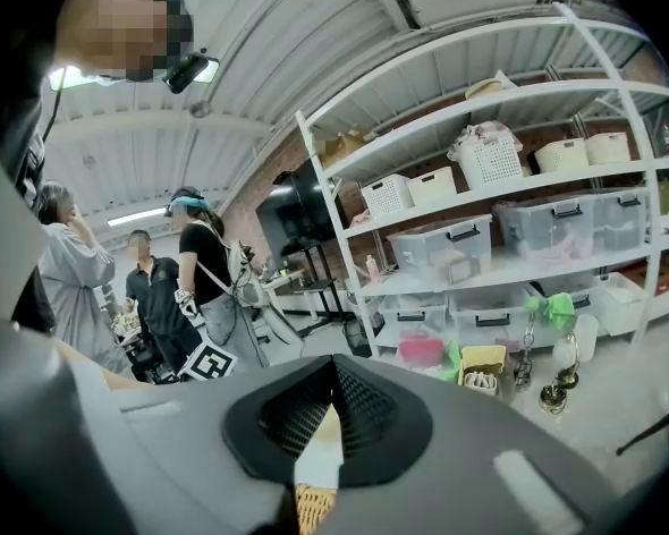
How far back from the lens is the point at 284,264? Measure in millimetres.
2293 mm

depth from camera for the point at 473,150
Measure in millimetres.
559 mm

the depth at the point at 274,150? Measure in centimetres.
200.0 cm

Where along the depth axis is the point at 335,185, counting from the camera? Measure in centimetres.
120.6 cm

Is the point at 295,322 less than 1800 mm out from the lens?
nope

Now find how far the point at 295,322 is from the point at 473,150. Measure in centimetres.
254.0 cm

